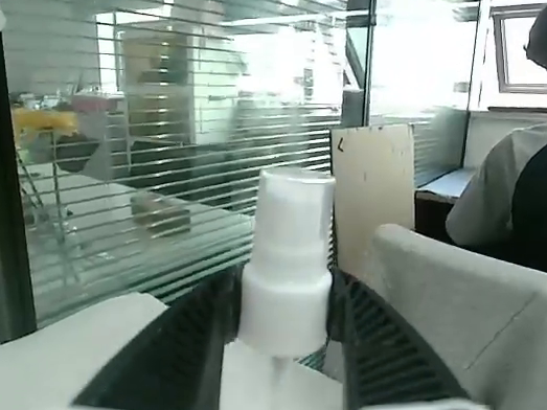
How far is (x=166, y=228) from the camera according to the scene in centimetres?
85.4

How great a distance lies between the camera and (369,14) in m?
1.19

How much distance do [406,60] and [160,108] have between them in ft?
2.86

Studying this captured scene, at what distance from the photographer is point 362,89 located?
123.1 centimetres

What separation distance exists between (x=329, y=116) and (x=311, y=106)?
0.08 metres

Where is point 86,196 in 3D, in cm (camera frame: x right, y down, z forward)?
(-28.2, -1.3, 73.3)

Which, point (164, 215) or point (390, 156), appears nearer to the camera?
point (164, 215)

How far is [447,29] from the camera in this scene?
1553 millimetres

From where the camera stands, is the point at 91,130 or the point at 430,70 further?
the point at 430,70

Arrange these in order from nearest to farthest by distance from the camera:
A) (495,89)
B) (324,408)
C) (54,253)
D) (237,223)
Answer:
(324,408) → (54,253) → (237,223) → (495,89)

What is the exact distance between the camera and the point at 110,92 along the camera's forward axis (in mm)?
718

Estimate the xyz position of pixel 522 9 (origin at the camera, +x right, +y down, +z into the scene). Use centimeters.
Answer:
(92.7, -72.8, 170.9)

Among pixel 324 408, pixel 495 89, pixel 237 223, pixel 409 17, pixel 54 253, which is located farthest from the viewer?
pixel 495 89

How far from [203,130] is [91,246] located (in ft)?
0.91

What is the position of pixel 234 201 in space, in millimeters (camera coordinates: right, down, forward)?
(-78, -7, 960)

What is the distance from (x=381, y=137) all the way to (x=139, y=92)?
2.219 feet

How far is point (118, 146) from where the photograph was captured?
0.75m

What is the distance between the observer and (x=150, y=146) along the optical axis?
0.79 metres

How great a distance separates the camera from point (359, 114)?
4.066 feet

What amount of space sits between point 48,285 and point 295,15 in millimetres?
693

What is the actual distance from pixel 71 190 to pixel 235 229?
35.2 centimetres

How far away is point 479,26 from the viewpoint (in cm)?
175.2

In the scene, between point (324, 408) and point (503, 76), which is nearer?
point (324, 408)
